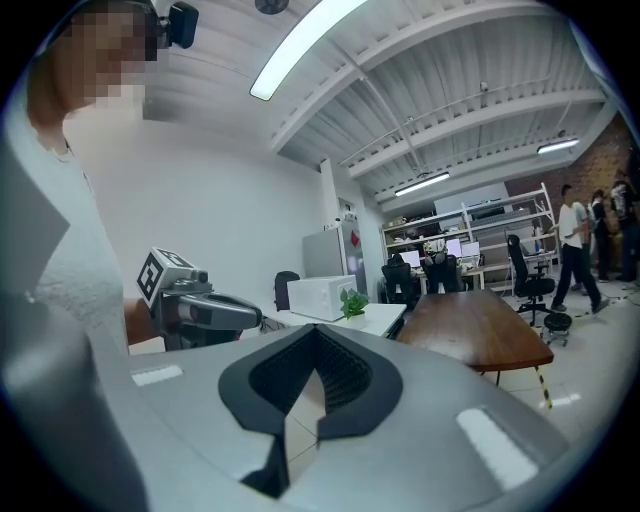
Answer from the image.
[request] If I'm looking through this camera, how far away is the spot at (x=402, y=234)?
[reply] Estimated at 3.758 m.
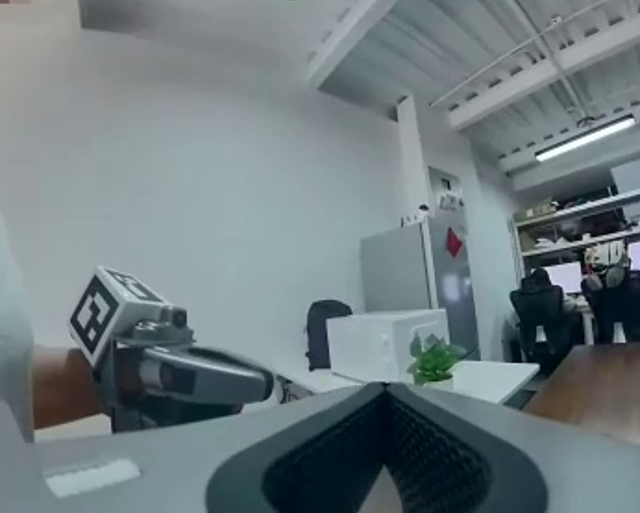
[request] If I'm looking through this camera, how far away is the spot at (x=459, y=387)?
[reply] Estimated at 0.800 m.
